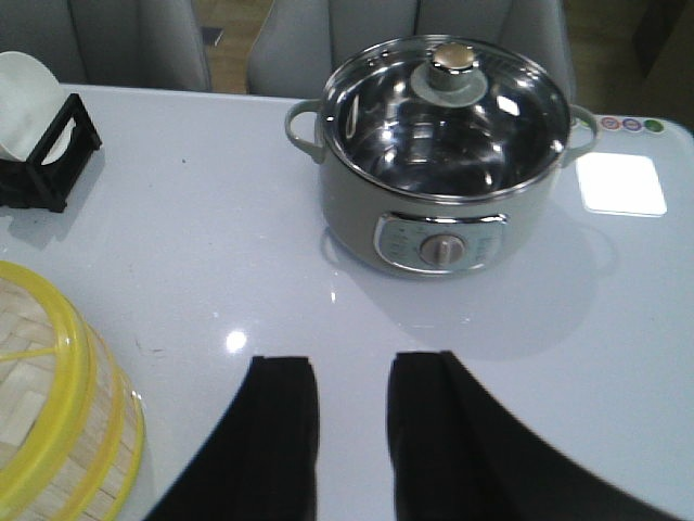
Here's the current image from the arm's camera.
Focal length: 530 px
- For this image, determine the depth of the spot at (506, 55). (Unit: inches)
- 21.8 inches
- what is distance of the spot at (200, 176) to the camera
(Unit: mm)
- 665 millimeters
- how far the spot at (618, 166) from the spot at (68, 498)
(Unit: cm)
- 67.9 centimeters
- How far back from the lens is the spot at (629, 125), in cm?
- 72.8 centimeters
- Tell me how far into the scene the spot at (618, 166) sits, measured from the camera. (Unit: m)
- 0.682 meters
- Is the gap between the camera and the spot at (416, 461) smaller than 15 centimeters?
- Yes
